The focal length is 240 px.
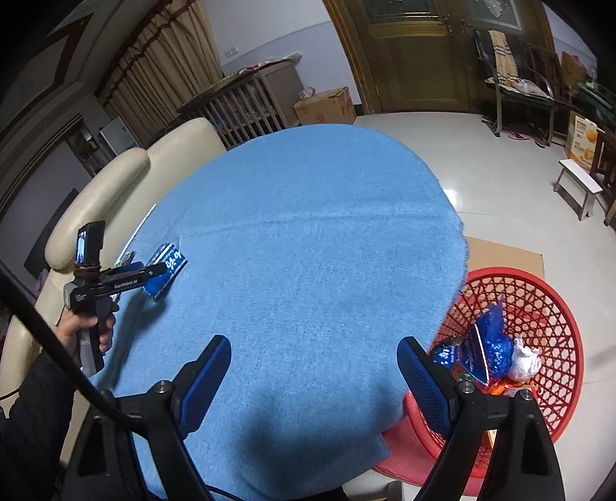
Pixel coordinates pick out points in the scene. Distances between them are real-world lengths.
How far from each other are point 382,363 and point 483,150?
179.4 centimetres

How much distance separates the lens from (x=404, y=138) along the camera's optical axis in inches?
63.92

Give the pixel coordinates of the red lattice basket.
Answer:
(547,308)

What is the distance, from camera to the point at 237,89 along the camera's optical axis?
1.699 m

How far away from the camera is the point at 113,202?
58.0 centimetres

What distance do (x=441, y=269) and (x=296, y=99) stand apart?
7.820ft

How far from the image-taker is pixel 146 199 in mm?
696

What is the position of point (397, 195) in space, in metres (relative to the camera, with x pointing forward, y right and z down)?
(0.292, 0.117, -0.074)

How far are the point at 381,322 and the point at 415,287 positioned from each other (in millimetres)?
47

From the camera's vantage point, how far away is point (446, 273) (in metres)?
0.201

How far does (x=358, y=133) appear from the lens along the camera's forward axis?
1.531 ft

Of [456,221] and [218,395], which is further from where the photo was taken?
[456,221]

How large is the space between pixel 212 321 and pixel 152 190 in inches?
27.93

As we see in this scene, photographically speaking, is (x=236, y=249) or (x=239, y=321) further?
(x=236, y=249)

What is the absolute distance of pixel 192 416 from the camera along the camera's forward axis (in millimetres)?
61

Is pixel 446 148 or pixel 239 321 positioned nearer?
pixel 239 321

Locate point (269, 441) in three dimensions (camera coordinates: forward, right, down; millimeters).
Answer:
(151, -34, 161)

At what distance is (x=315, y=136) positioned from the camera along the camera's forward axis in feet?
1.747
